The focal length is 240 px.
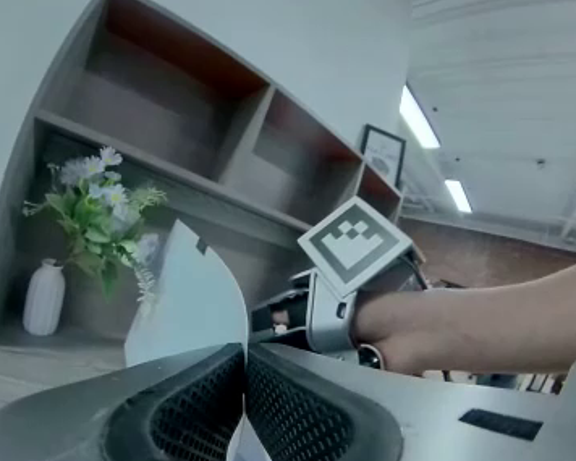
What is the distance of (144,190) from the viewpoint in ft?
0.969

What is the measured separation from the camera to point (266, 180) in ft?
1.899

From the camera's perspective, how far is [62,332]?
11.52 inches

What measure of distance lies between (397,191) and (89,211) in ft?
2.538

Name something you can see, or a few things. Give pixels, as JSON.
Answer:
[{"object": "folder cover", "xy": [185, 296]}]

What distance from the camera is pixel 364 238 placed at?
0.186 meters

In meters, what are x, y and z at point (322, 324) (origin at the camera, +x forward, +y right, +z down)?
(0.176, 0.027, 0.069)

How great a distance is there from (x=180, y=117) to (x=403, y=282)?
0.453m

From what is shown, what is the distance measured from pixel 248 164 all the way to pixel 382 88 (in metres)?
0.678

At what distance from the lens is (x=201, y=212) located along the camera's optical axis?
1.560 ft

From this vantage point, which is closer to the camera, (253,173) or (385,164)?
(253,173)

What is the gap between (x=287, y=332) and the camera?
19.2 cm

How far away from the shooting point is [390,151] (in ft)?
2.620

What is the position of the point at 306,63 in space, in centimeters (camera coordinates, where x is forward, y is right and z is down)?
(59.2, 6.6, -44.9)

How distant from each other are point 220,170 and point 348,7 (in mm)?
776

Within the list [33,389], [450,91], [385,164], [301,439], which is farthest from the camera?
[450,91]

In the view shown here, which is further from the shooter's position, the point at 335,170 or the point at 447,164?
the point at 447,164

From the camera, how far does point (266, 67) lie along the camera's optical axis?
51.6 centimetres
